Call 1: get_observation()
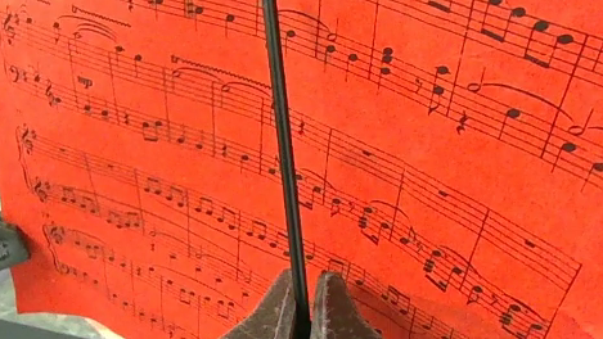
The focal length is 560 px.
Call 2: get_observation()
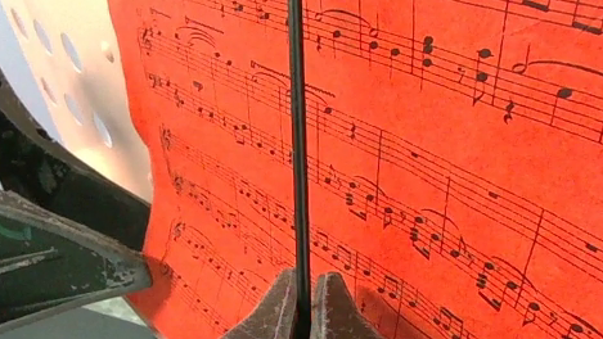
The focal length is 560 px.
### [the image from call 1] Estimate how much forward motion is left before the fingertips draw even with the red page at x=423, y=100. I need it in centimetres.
0.9 cm

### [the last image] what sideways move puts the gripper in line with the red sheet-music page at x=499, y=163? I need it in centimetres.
3.8 cm right

